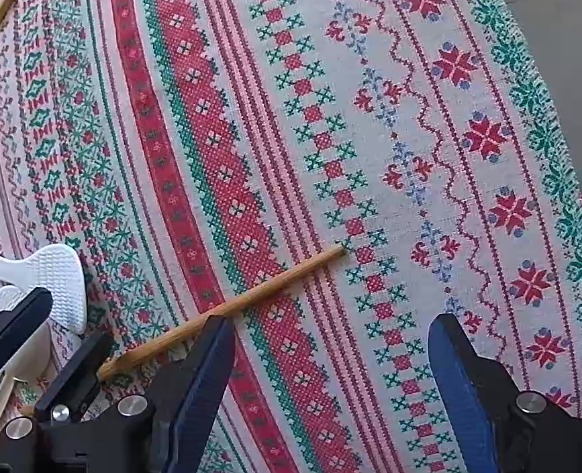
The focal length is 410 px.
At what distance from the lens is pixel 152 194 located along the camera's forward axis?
0.173 metres

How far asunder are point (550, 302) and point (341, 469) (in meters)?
0.116

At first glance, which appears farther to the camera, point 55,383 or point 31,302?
point 31,302

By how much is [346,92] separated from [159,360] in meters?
0.145

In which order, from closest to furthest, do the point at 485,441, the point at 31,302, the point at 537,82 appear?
the point at 485,441
the point at 537,82
the point at 31,302

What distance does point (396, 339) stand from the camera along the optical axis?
153 millimetres

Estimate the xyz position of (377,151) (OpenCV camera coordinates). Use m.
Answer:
(0.031, -0.031, 0.147)

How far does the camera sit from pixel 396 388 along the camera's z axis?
0.507ft

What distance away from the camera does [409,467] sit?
157 millimetres

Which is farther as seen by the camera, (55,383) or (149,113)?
(149,113)

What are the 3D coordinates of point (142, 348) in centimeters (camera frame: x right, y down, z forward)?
(-7.1, 5.3, 18.2)

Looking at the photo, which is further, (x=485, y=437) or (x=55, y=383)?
(x=55, y=383)

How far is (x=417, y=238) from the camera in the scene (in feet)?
0.481

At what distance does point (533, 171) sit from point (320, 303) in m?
0.096

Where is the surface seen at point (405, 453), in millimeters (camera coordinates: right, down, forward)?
(47, 95, 157)

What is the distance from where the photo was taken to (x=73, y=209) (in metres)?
0.185

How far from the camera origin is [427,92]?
0.453 ft

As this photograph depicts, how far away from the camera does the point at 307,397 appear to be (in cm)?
16.6

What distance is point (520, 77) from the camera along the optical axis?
5.07 inches

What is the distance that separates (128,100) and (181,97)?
29mm

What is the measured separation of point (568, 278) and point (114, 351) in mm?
208

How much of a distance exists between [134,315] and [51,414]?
6.5 cm

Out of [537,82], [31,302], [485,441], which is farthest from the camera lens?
[31,302]
